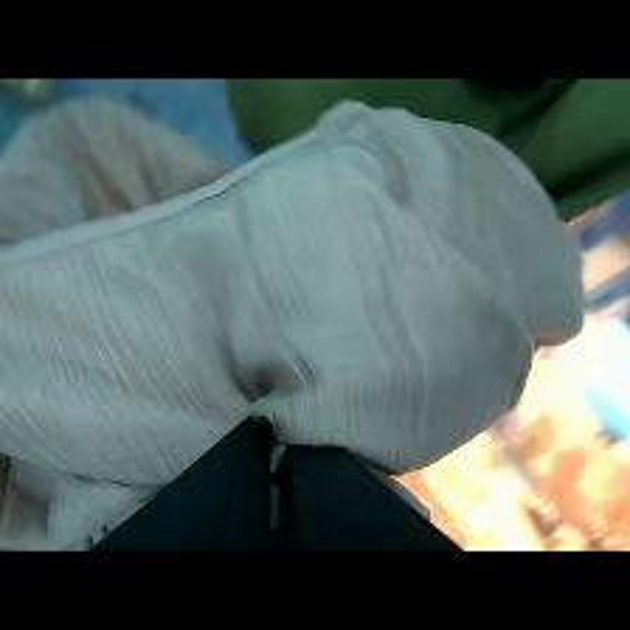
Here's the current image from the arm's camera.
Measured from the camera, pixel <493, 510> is 36.0 cm away.
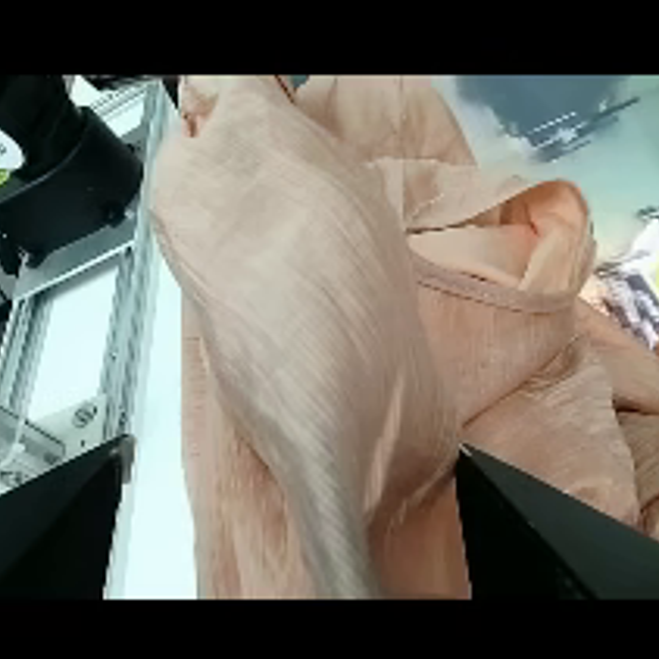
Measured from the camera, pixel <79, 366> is 60.8 cm away.
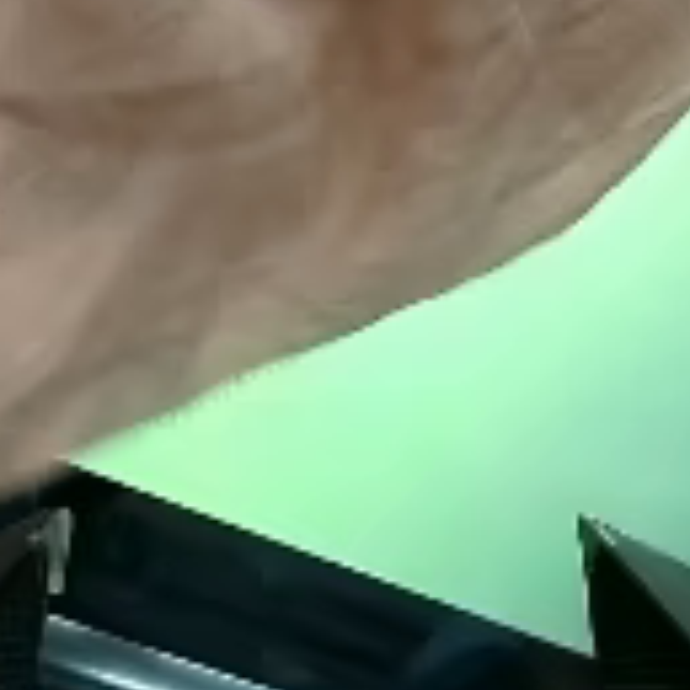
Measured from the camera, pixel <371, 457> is 29.5 cm away.
